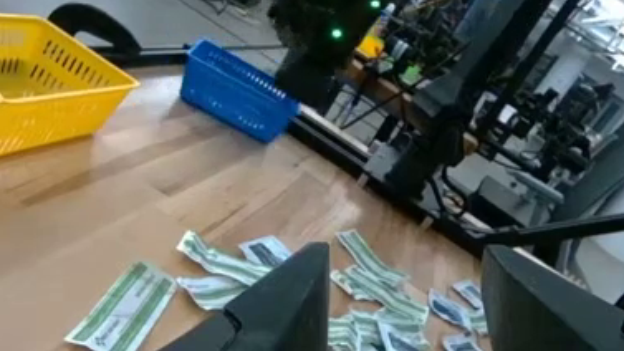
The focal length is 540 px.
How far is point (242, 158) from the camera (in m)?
0.60
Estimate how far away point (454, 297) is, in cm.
59.9
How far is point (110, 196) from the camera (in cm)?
40.8
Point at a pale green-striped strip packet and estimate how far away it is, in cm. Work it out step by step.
Position in the image: (113, 330)
Edge pixels: (102, 297), (148, 330)
Span in pixels = √((148 − 102)² + (330 − 297)²) = 57 px
Real span ≈ 3.4 cm
Distance = focal length × real span / span in pixels = 540 × 3.4 / 57 = 32.2 cm
